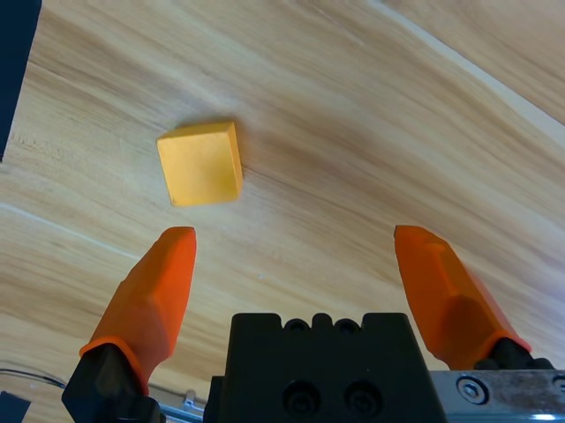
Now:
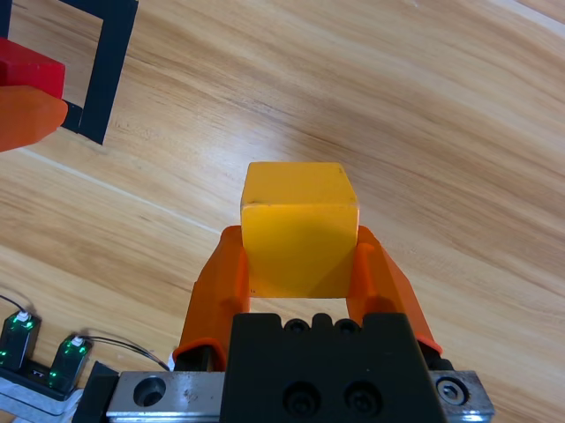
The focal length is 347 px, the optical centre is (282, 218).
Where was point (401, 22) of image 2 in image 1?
[345, 59]
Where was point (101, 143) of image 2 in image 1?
[1, 160]
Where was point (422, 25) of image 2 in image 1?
[366, 65]
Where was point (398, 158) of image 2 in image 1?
[335, 195]
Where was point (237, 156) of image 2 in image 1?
[164, 184]
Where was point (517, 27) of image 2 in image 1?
[456, 78]
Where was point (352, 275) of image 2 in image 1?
hidden
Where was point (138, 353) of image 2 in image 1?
[52, 384]
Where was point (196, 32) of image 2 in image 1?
[117, 44]
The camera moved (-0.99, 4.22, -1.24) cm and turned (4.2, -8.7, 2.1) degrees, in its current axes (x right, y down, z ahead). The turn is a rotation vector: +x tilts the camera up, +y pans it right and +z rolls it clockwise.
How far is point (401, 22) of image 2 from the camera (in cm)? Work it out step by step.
Match in image 1: (345, 59)
Lens distortion: small
Corrected for the turn = (345, 59) rotated by (-4.2, 8.7, -2.1) degrees = (393, 80)
Parallax in y = 80 - 22 = 58 px
Pixels from centre = 80 - 218 = -138 px
Depth = (focal length * move down - pixels from centre * move ahead) / parallax = (347 * 4.22 - (-138) * (-1.24)) / 58 = (1464.34 - 171.12) / 58 = 1293.22 / 58 = 22.3 cm
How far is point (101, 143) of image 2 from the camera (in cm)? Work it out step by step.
Match in image 1: (1, 160)
Lens distortion: small
Corrected for the turn = (1, 160) rotated by (-4.2, 8.7, -2.1) degrees = (80, 199)
Parallax in y = 199 - 143 = 56 px
Pixels from centre = 199 - 218 = -19 px
Depth = (focal length * move down - pixels from centre * move ahead) / parallax = (347 * 4.22 - (-19) * (-1.24)) / 56 = (1464.34 - 23.56) / 56 = 1440.78 / 56 = 25.7 cm
